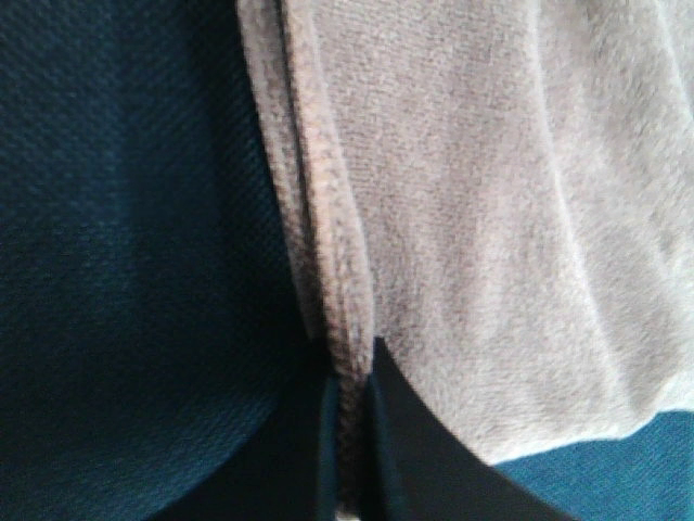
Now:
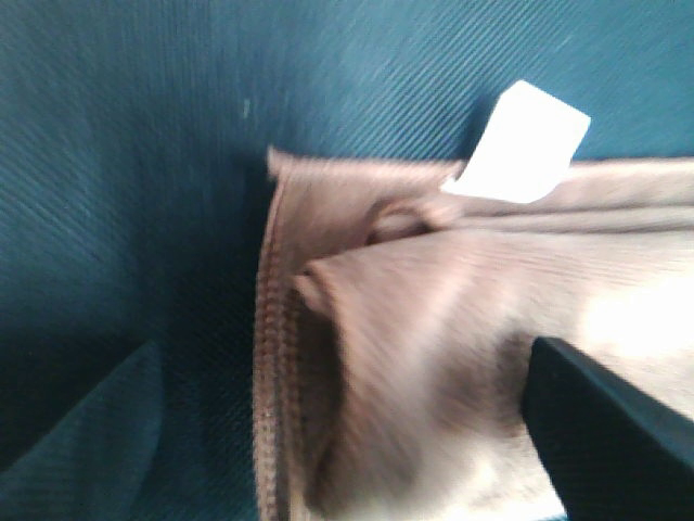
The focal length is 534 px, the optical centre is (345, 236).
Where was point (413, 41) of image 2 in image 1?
out of view
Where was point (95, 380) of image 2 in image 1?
on the gripper
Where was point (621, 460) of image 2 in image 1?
on the gripper
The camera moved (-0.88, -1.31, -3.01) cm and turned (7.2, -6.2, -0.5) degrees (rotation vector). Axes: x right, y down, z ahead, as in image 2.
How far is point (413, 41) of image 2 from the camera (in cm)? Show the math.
Same point in image 1: out of view, so can't triangulate
Estimated depth ~ 12.8 cm
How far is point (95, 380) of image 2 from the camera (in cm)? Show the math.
Same point in image 1: it moves with the camera, so can't triangulate
Estimated depth ~ 9.5 cm
